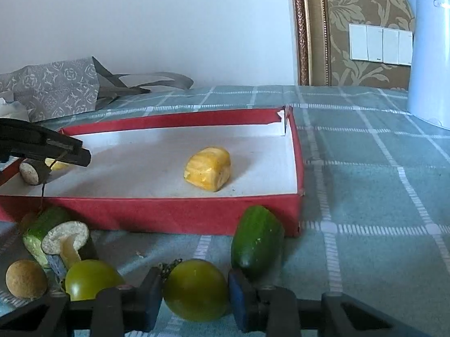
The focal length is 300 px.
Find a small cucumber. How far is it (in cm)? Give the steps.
Location: (257, 242)
Endpoints: (235, 231), (278, 255)
Span in the image = sqrt((278 - 235)**2 + (255 - 231)**2) = 49 px
Real span ~ 2.9 cm
Depth = focal length * real span / span in the image = 300 * 2.9 / 49 = 17.8 cm
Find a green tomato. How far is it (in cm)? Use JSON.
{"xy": [197, 295], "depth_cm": 13.0}
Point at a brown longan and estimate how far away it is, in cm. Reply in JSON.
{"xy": [26, 280], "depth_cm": 17.3}
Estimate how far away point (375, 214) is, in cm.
21.0
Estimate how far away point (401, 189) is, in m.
0.234
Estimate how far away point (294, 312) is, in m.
0.077
